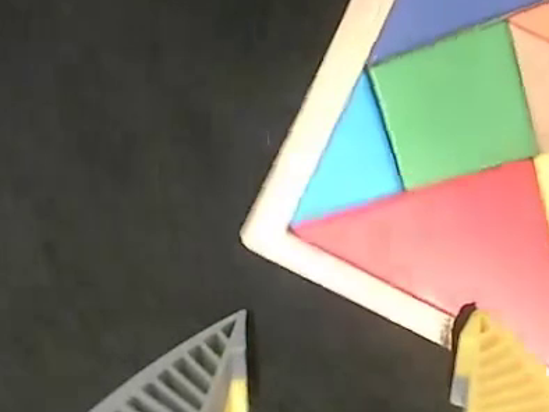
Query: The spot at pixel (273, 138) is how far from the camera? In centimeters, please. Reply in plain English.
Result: From where the picture was taken, the spot at pixel (273, 138) is about 18.5cm away.
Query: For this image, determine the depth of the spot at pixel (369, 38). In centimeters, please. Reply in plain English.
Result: Along the camera's viewing axis, the spot at pixel (369, 38) is 17.0cm out.
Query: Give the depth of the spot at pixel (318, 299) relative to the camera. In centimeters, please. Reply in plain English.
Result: The camera is separated from the spot at pixel (318, 299) by 19.5cm.
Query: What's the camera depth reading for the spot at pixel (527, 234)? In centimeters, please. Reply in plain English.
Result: Relative to the camera, the spot at pixel (527, 234) sits at a depth of 17.4cm.
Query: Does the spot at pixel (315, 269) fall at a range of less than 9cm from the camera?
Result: no
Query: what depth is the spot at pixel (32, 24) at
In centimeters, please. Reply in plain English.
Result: The estimated depth of the spot at pixel (32, 24) from the camera is 19.2cm.
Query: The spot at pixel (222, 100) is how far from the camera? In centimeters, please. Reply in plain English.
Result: The distance between the lens and the spot at pixel (222, 100) is 18.6cm.
